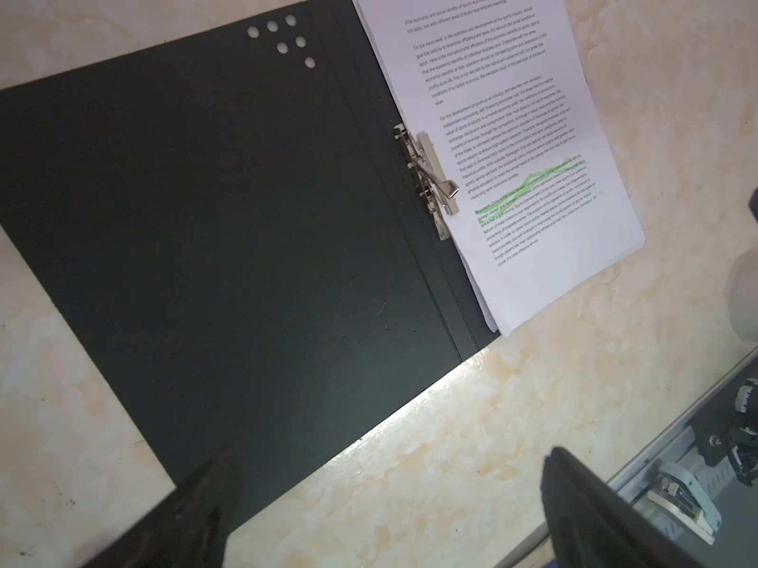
* **the files sideways distance from gripper:** 124 mm to the right.
* **the open folder sideways distance from gripper:** 136 mm to the left.
* **remaining TCP advance to the files:** 264 mm.
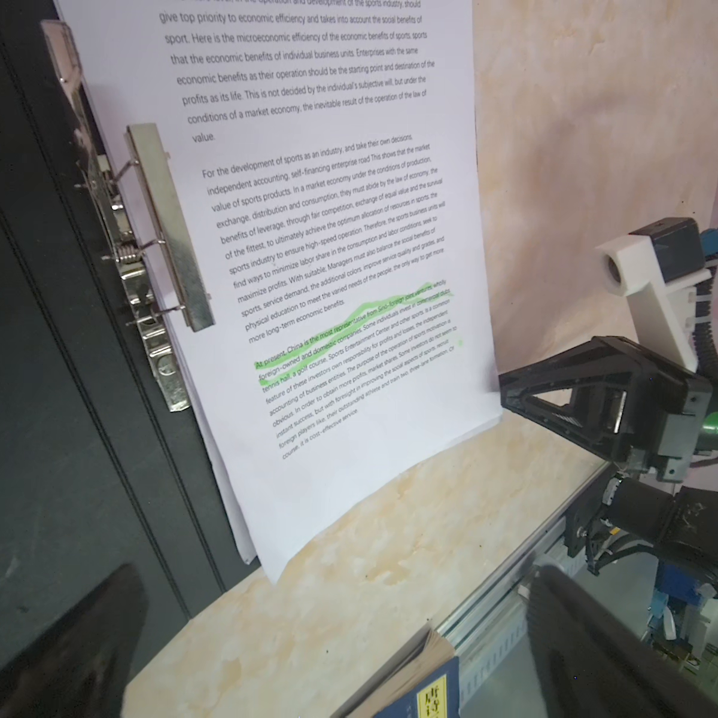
* **remaining TCP advance to the files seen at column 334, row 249:** 155 mm.
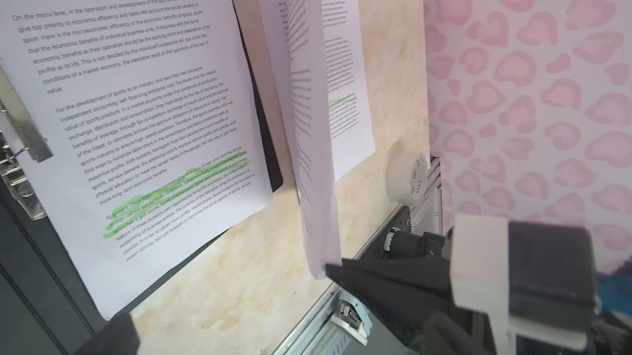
* **remaining TCP advance to the files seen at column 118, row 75:** 183 mm.
